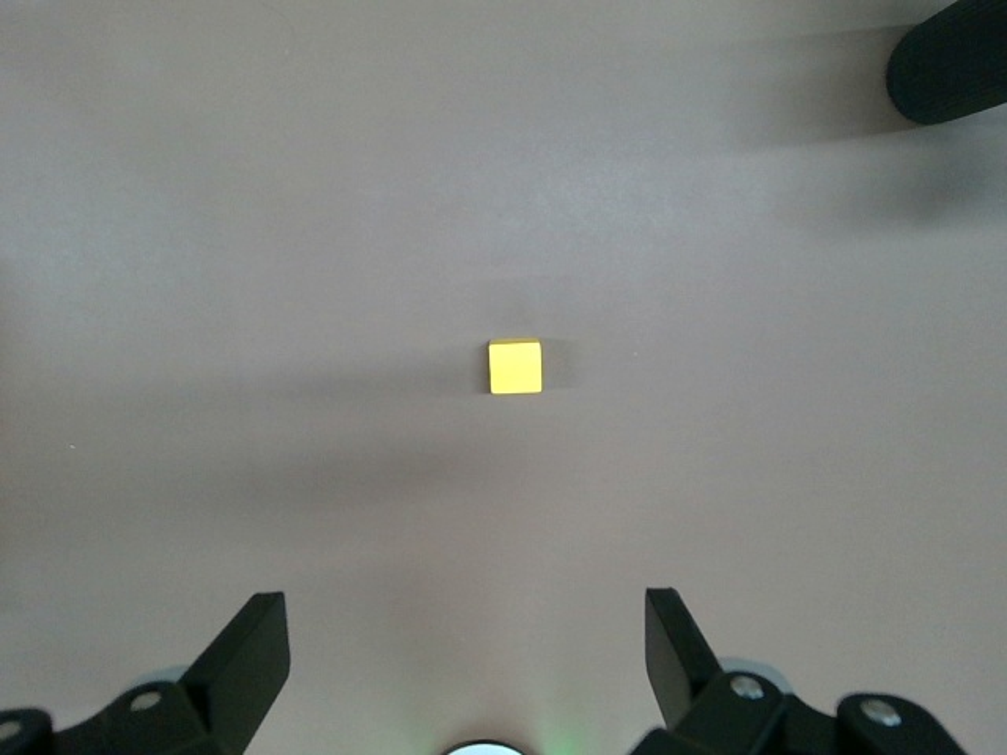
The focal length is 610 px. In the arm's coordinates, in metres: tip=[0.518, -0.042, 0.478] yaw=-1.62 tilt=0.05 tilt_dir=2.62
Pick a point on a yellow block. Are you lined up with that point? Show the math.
Yellow block: pixel (515, 357)
Going straight down, the gripper lands at: (501, 369)
Gap right in the picture ~ 0.014 m
Gap up in the picture ~ 0.012 m
Picture right, in the arm's axes = (cos(yaw), sin(yaw)) = (cos(-1.62), sin(-1.62)) = (-0.049, -0.999)
Picture up, in the arm's axes = (-sin(yaw), cos(yaw)) = (0.999, -0.049)
Move = gap right * picture right + gap up * picture up = 0.014 * (-0.049, -0.999) + 0.012 * (0.999, -0.049) = (0.011, -0.015) m
New position = tip + move = (0.518, -0.042) + (0.011, -0.015) = (0.529, -0.057) m
Distance to move = sqrt(0.011**2 + (-0.015)**2) = 0.019 m
Lined up (within 0.02 m)? 0.019 < 0.02, so yes
